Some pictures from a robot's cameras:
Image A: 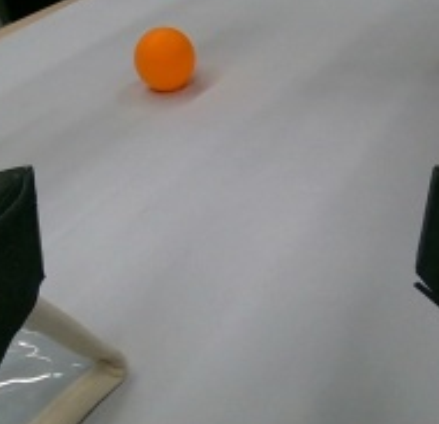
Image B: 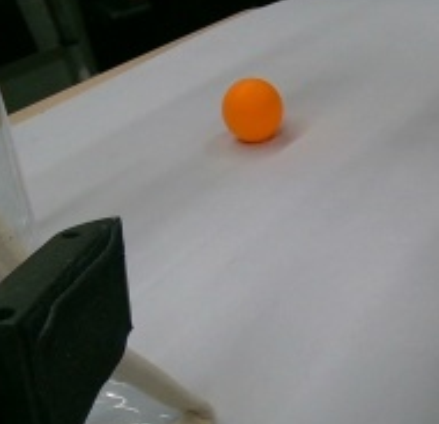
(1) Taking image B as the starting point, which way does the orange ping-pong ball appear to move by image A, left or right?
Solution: left
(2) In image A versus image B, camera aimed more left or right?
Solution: right
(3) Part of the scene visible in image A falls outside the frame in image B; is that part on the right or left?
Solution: right
